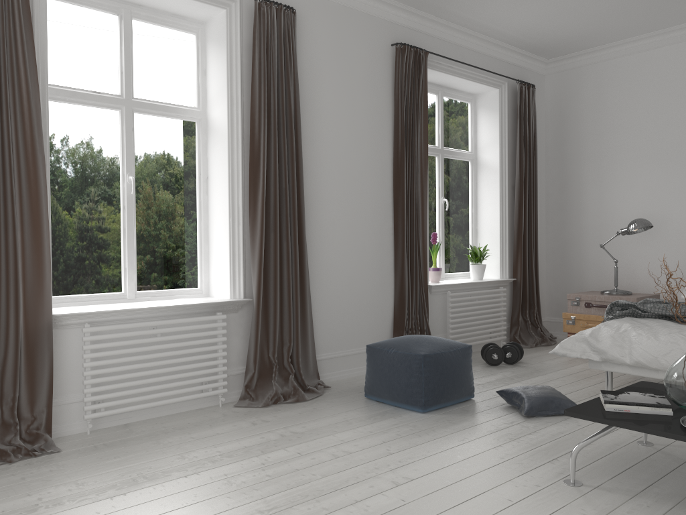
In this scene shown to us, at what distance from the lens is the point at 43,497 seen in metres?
2.45

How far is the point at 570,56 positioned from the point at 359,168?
3.08 m

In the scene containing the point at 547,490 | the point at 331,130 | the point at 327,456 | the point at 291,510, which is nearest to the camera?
the point at 291,510

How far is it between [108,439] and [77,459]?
0.29 metres

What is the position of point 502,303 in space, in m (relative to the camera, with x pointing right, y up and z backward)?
(1.57, -0.45, -5.87)

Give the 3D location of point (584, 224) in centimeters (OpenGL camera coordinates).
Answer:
(255, 35, -626)

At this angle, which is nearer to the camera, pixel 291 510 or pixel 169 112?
pixel 291 510

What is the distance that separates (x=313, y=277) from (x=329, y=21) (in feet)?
6.39

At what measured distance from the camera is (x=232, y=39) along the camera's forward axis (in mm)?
3982

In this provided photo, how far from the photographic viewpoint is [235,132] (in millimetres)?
3990

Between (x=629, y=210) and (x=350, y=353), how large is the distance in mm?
3292

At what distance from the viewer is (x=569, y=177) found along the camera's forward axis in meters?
6.38

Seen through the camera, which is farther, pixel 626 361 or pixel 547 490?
pixel 626 361

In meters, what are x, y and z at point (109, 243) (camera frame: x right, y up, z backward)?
(-1.49, 0.09, -3.78)

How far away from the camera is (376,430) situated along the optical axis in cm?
331

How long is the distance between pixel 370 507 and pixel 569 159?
509 centimetres

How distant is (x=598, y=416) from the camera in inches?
95.9

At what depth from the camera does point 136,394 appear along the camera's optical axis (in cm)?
353

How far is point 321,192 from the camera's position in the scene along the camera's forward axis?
4471mm

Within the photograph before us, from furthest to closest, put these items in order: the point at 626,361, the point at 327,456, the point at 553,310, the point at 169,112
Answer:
1. the point at 553,310
2. the point at 169,112
3. the point at 626,361
4. the point at 327,456

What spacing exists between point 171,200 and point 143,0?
1.29 metres

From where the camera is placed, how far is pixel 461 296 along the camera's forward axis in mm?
5611

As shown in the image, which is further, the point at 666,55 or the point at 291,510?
the point at 666,55
